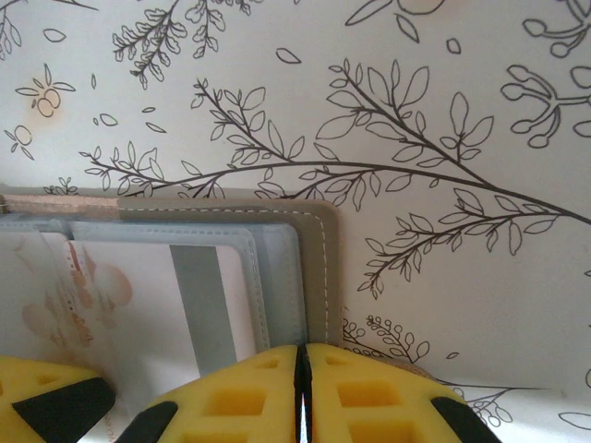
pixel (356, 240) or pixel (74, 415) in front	pixel (356, 240)
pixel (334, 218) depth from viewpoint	3.3 in
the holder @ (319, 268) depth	3.4 in
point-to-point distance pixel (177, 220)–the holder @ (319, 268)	1.5 in
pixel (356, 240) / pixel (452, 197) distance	0.9 in
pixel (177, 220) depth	3.7 in
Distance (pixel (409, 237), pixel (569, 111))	1.5 in
